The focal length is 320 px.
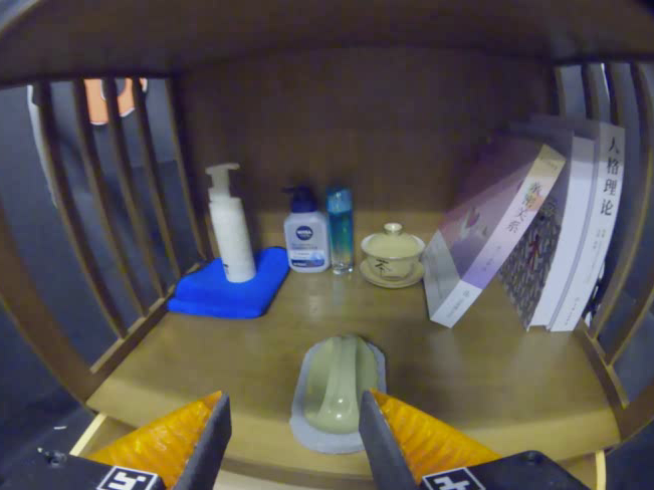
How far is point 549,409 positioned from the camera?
0.198 m

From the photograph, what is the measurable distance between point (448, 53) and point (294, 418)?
1.591ft

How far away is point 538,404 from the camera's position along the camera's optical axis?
20.7 cm

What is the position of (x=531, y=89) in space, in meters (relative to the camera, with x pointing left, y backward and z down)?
(-0.278, -0.314, -0.245)

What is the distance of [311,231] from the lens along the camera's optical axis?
44.1cm

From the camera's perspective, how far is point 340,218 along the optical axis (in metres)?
0.421

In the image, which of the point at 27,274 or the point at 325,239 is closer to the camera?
the point at 27,274

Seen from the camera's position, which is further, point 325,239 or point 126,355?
point 325,239

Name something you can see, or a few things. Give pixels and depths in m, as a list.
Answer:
- folded blue cloth [228,290]: 0.401 m
- slim teal bottle [341,227]: 0.431 m
- white pump bottle [230,225]: 0.408 m
- countertop [214,364]: 0.292 m

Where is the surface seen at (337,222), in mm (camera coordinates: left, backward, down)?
(-13, -426, -34)

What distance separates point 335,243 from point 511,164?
10.31 inches

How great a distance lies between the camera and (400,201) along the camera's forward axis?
1.435 ft

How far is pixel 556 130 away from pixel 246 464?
42.7 centimetres

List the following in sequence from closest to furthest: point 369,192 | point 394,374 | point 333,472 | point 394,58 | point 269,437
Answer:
point 333,472
point 269,437
point 394,374
point 394,58
point 369,192

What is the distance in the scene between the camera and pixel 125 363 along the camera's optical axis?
286 mm

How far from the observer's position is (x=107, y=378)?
26.1 cm

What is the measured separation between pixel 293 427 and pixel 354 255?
0.303 meters

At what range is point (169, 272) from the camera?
0.407 meters
